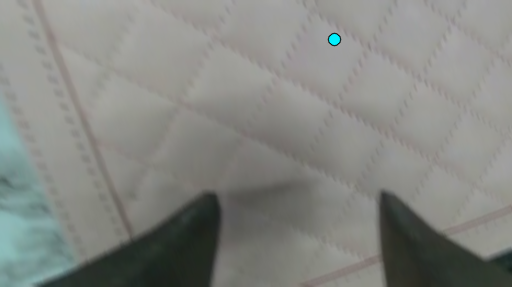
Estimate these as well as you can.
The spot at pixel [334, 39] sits 5.5 centimeters from the gripper's fingertips.
